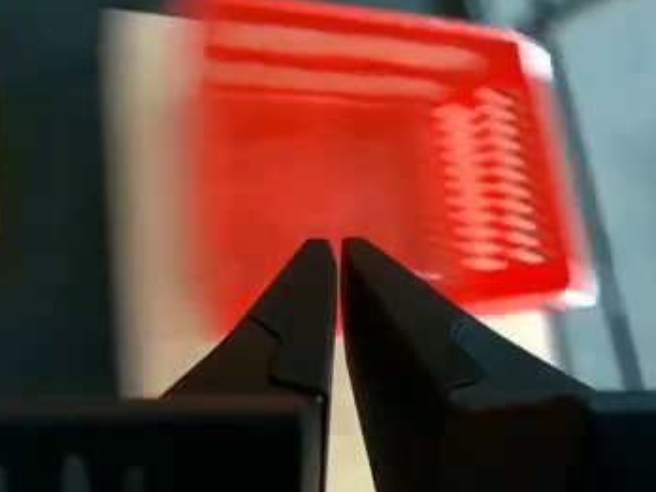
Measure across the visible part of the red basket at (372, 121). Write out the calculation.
Actual span: about 14.2 cm
Edge pixels: (193, 160), (549, 137)
Span in the image = sqrt((549 - 193)^2 + (160 - 137)^2) = 357 px
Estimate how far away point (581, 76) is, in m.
1.65
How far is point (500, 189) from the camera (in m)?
0.26
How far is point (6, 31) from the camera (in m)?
0.27
